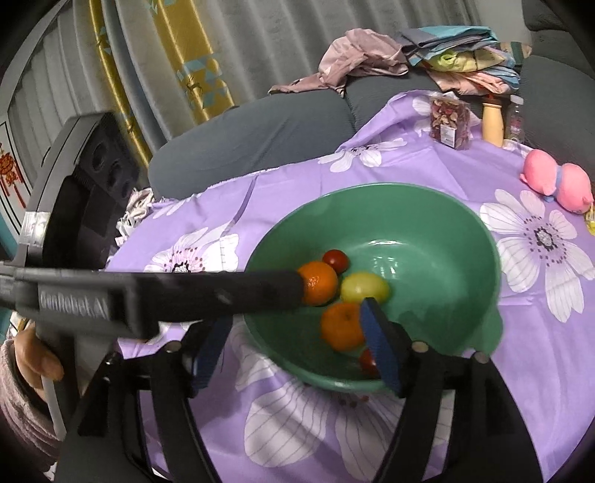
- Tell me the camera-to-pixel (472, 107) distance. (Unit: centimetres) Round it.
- about 42 centimeters
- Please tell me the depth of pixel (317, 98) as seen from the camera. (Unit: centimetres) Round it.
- about 55 centimeters
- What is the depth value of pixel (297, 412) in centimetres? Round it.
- about 13 centimeters
